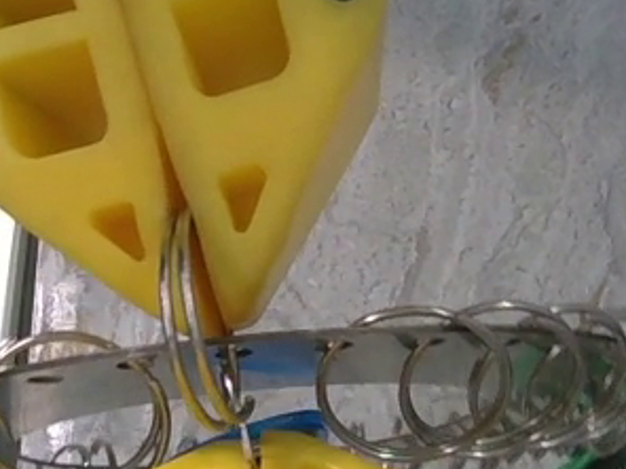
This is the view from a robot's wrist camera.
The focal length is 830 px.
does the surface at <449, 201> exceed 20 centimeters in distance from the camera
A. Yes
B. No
A. Yes
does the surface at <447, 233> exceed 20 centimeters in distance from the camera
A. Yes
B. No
A. Yes
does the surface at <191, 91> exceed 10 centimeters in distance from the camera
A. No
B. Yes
A. No
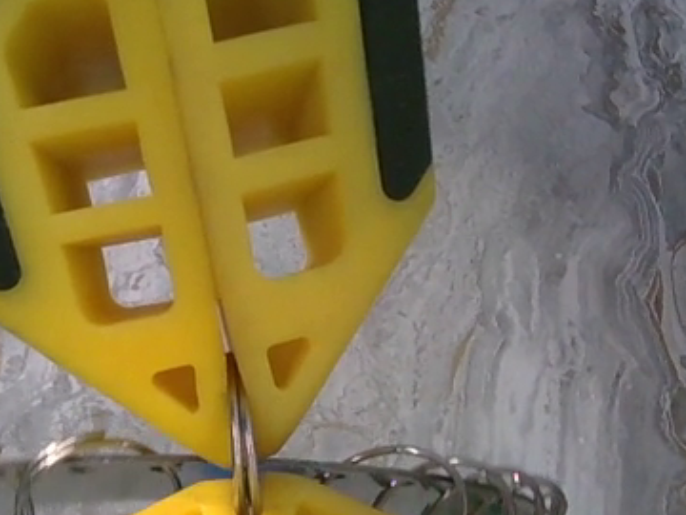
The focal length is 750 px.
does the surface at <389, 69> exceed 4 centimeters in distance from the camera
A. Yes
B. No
A. Yes
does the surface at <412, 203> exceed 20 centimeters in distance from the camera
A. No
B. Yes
A. No
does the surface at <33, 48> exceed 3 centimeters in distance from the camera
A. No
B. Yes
B. Yes
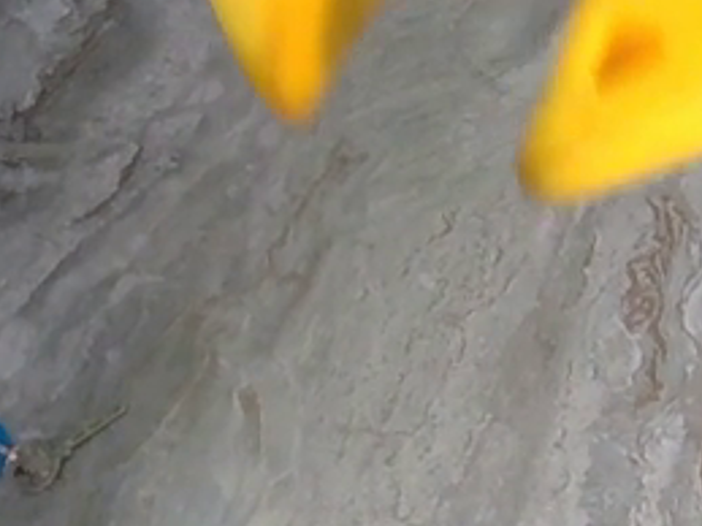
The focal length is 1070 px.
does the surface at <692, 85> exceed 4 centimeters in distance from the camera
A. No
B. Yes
B. Yes
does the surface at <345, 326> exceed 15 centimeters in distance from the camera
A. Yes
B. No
A. Yes
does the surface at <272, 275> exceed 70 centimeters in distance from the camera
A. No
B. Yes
A. No
